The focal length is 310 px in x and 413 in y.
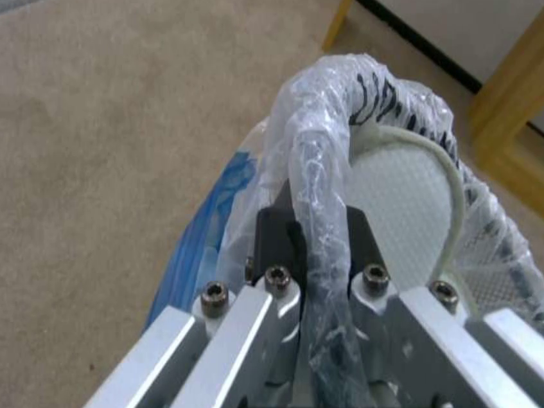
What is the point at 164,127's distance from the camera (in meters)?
0.610

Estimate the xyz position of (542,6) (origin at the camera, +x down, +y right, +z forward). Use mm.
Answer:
(-647, 1180, 1321)

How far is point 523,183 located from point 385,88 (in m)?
1.231

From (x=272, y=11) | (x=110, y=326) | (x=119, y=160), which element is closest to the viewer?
(x=110, y=326)

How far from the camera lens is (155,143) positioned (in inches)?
22.90

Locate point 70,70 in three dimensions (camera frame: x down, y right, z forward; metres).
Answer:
(-0.190, -0.385, 0.589)

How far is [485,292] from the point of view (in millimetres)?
205

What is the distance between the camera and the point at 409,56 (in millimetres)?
1423

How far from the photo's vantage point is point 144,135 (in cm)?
58.2

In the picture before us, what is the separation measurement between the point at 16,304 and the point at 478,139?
1.422m

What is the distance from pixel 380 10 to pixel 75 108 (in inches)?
56.00

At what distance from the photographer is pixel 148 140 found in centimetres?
57.9

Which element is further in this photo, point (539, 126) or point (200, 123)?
point (539, 126)

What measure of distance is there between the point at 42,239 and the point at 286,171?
44.7 cm

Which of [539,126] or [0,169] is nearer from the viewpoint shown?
[0,169]

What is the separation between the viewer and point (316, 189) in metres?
0.107

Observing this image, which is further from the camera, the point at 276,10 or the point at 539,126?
the point at 539,126

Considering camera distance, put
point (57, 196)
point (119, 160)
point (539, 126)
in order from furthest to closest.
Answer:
point (539, 126)
point (119, 160)
point (57, 196)

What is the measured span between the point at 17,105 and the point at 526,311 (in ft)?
2.263

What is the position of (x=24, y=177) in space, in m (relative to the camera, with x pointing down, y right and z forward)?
(-0.029, -0.367, 0.457)

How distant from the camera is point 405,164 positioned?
0.501 ft

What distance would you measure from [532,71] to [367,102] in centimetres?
129.9

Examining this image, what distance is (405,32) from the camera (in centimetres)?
151.0
